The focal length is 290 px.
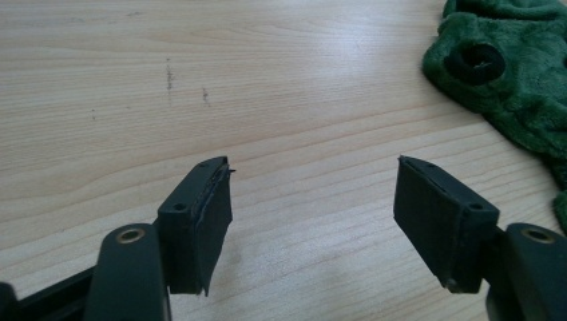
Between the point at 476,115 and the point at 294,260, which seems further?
the point at 476,115

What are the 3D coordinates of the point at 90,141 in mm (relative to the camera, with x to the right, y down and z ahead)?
(-106, -11, 158)

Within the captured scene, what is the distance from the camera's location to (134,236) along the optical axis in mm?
67

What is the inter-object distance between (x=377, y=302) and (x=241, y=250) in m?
0.066

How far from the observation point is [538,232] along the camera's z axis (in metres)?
0.064

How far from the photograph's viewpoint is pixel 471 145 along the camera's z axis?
182mm

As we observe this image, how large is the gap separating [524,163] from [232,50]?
0.205 metres

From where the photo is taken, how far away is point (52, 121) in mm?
162

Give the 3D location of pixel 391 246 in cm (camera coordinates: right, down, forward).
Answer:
(5.3, 4.2, 14.3)

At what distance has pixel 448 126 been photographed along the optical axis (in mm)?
188

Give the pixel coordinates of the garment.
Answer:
[511,66]

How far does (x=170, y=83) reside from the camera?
0.185 metres

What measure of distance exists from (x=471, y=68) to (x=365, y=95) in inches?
2.45

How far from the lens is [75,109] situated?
0.168 m

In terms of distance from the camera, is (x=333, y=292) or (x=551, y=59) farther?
(x=551, y=59)

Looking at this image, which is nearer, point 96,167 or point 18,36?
point 96,167

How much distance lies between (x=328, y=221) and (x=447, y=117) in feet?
0.378

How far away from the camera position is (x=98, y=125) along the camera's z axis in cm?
16.3
